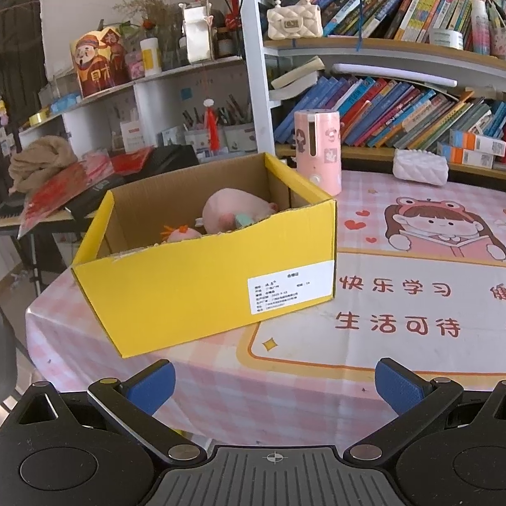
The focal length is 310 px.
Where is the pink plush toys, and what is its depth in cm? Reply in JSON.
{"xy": [233, 210], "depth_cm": 38.0}
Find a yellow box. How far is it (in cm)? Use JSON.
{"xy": [200, 283], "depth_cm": 26.6}
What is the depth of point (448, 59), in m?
0.53
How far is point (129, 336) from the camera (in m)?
0.27
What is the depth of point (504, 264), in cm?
35.9
